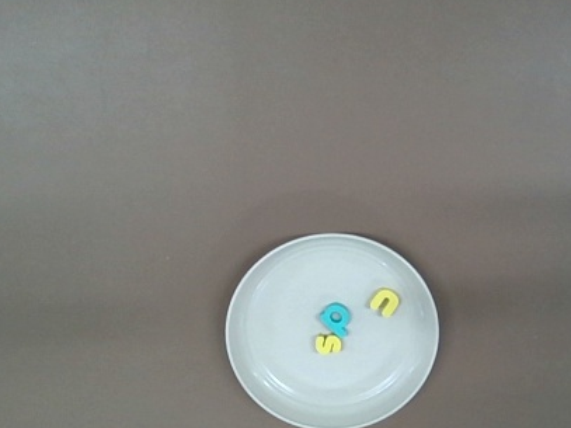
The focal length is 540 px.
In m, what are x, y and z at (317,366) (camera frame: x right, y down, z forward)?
(0.032, 0.151, 0.527)

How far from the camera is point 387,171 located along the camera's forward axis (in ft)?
1.611

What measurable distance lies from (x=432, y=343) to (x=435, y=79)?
0.241 meters

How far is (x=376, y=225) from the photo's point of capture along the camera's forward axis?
50.0 cm

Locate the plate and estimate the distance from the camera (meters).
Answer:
[302,383], 0.530 meters

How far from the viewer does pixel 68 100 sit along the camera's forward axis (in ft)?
1.656

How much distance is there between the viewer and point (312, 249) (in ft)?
1.651

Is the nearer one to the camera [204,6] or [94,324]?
[204,6]

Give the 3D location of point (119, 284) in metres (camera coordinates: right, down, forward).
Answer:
(-0.156, 0.067, 0.531)

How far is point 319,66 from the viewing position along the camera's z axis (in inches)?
18.92

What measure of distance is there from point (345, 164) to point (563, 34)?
220 mm

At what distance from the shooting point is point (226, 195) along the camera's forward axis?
507mm

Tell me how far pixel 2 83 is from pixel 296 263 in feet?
0.985

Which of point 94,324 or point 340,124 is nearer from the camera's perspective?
point 340,124

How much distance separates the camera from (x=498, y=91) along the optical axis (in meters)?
0.470

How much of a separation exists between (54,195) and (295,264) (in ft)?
0.749

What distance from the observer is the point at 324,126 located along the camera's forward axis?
0.489m

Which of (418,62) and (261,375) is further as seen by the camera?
(261,375)
